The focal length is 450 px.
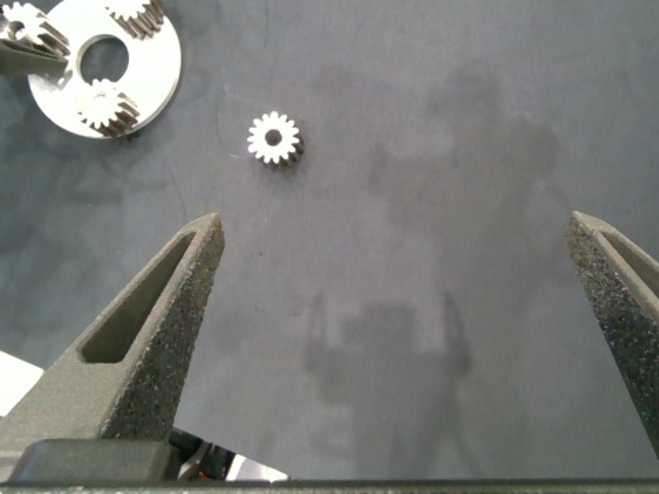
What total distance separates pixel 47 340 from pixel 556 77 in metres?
0.489

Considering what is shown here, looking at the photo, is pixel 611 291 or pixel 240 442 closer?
pixel 611 291

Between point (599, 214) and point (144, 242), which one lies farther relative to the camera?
point (144, 242)

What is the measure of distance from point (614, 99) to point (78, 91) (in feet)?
1.478

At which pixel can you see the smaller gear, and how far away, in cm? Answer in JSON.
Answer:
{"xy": [273, 137], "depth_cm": 37.1}

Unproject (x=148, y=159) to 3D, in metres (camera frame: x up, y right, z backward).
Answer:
(0.076, -0.157, -0.398)

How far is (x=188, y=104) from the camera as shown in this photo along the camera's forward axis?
399 mm

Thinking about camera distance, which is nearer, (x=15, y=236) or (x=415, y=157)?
(x=415, y=157)

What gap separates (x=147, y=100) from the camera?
396mm

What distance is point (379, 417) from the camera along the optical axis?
35.7 cm

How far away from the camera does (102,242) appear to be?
1.299 ft

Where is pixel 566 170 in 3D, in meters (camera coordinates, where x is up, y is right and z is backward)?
(0.063, 0.196, -0.357)

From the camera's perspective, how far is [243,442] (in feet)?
1.204

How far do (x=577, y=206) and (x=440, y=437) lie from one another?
0.715 feet

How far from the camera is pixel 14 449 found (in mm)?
64

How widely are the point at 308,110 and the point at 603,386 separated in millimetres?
331

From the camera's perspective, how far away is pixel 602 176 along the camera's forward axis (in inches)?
13.93

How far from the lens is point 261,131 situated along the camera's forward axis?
36.3 centimetres
